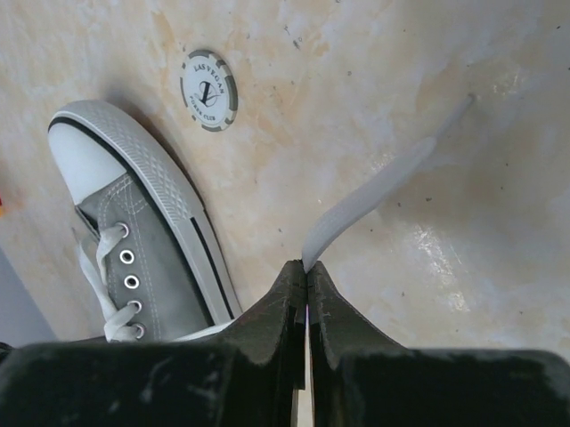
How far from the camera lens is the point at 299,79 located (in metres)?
0.16

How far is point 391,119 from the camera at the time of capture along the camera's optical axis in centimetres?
14.1

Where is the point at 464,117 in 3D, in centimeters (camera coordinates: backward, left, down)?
(-12.4, -6.0, -3.2)

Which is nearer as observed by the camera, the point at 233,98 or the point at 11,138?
the point at 233,98

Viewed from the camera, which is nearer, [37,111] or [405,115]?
[405,115]

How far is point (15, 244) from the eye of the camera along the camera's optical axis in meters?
0.62

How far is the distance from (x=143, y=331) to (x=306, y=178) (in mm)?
149

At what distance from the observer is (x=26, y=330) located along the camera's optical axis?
73.7cm

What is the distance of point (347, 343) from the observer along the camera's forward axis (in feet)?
0.24

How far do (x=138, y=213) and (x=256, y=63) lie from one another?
0.11 m

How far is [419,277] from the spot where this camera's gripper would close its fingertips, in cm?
5.0

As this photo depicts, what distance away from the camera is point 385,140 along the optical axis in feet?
0.48

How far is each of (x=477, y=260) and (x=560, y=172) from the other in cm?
4.3

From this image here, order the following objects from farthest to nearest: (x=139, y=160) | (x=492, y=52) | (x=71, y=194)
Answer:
(x=71, y=194) > (x=139, y=160) > (x=492, y=52)

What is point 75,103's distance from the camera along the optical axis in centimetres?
23.7

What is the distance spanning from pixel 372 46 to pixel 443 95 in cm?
3.1

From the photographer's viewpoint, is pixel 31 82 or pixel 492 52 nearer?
pixel 492 52

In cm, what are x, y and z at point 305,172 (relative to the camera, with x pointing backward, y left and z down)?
(-17.8, -1.0, -1.9)

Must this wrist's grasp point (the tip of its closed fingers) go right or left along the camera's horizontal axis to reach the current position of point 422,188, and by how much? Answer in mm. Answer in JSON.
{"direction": "right", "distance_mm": 44}

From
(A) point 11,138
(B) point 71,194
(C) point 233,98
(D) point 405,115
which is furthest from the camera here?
(A) point 11,138

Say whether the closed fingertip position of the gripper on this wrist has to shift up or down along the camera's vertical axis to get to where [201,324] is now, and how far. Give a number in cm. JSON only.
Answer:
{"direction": "down", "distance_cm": 4.7}

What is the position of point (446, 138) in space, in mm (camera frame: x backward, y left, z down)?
(-130, -56, -26)

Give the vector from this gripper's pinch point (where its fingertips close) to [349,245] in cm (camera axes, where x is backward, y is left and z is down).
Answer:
(-2.9, -2.2, -0.6)

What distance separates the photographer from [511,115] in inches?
4.48

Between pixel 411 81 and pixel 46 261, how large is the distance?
563 mm

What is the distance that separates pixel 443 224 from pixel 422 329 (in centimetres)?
5.4

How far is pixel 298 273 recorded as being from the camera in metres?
0.12
